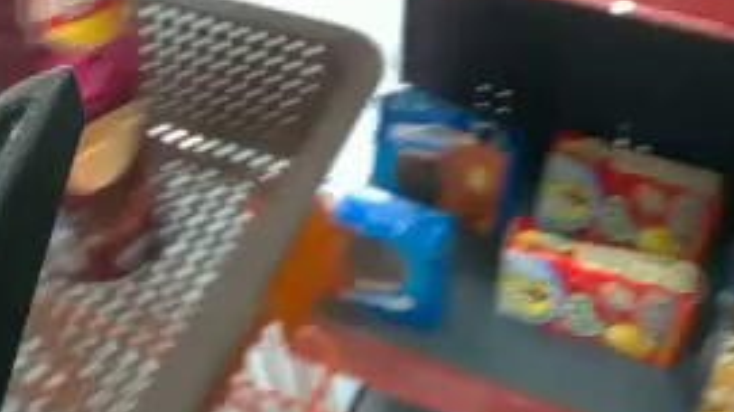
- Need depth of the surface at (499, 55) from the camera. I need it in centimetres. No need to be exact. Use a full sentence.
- From where the picture was taken, the surface at (499, 55) is about 83cm away.
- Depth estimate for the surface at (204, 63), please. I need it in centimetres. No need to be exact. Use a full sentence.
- The surface at (204, 63) lies at roughly 48cm from the camera.
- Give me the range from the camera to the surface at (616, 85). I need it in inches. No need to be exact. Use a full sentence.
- In camera coordinates, the surface at (616, 85) has a depth of 32in.
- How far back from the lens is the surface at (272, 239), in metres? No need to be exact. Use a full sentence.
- The camera sees the surface at (272, 239) at a depth of 0.36m.
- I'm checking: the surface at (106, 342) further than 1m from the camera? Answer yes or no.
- No
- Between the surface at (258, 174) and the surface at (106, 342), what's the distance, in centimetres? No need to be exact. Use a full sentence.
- The vector from the surface at (258, 174) to the surface at (106, 342) has a length of 13cm.
